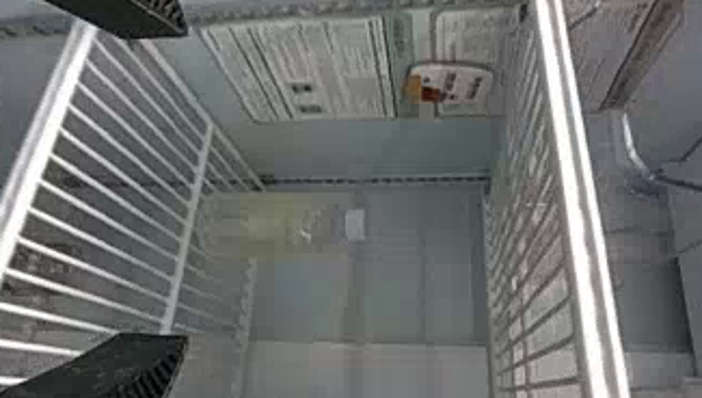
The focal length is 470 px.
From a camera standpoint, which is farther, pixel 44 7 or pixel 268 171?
pixel 268 171

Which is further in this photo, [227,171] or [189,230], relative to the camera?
[227,171]

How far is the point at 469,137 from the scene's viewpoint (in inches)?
18.46

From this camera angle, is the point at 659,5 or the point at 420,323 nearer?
the point at 659,5

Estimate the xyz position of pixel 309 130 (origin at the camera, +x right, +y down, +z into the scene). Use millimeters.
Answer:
(-42, -70, 480)

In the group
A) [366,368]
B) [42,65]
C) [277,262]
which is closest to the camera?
[42,65]

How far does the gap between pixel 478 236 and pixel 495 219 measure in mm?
75

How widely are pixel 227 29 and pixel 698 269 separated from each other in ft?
1.580

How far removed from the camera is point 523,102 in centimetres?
32.0

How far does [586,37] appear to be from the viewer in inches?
13.01

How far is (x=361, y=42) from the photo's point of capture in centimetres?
35.4

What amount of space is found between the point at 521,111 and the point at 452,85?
2.77 inches

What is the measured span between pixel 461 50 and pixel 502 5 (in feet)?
0.167

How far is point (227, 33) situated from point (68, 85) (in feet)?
0.398

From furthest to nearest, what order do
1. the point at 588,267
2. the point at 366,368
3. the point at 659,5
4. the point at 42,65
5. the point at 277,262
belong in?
the point at 277,262 → the point at 366,368 → the point at 42,65 → the point at 659,5 → the point at 588,267

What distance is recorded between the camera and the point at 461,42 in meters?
0.344

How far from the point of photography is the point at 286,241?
0.421 meters

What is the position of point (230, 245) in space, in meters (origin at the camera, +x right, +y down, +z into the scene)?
(-0.110, 0.042, 0.432)

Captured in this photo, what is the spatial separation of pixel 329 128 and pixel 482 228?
21.9 centimetres

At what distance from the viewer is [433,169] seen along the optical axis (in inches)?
21.22

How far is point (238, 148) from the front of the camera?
522 millimetres

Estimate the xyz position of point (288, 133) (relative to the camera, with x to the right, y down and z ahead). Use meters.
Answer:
(-0.065, -0.069, 0.486)

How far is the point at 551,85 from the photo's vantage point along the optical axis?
0.724ft
